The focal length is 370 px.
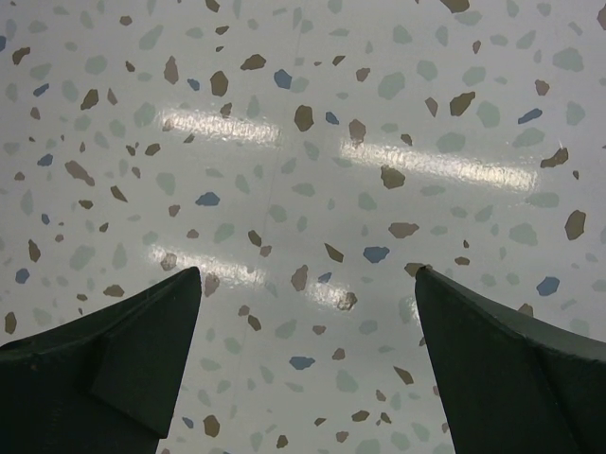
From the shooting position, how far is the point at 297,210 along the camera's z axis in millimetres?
281

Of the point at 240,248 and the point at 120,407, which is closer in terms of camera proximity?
the point at 120,407

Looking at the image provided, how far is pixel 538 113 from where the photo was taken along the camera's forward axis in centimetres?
25.0

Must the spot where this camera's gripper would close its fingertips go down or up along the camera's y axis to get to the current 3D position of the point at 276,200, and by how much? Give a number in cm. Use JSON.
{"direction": "up", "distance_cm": 4.3}

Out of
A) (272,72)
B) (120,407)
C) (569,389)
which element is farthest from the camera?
(272,72)

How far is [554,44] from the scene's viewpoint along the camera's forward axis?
245 millimetres

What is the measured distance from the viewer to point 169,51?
0.286 m

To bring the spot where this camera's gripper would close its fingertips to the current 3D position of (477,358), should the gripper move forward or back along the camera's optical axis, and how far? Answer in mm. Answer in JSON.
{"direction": "back", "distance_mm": 55}

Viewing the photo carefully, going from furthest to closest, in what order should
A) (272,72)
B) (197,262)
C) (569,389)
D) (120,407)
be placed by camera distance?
(197,262) → (272,72) → (120,407) → (569,389)

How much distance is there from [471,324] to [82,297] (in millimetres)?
323

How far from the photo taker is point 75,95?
0.301 m

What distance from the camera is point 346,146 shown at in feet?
0.892

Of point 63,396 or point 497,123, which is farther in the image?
point 497,123

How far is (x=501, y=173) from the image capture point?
25.7cm

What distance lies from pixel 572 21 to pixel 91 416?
1.072 ft

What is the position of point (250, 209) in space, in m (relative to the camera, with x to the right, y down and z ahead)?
(-0.046, -0.018, 0.287)

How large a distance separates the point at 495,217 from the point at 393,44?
0.141m

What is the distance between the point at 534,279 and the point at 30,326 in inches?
16.29

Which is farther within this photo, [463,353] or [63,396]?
[463,353]

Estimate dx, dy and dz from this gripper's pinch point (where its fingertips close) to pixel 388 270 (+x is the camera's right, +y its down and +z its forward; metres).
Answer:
(0.059, 0.009, 0.125)

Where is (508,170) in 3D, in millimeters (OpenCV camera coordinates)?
(137, -43, 256)

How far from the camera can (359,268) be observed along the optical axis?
277 millimetres

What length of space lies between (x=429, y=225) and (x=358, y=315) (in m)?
0.085

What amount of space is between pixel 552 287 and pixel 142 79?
343 millimetres

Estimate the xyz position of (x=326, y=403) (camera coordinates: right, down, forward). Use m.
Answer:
(0.012, 0.133, 0.290)

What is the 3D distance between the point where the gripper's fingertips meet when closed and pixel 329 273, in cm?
13.3

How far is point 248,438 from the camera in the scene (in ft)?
0.992
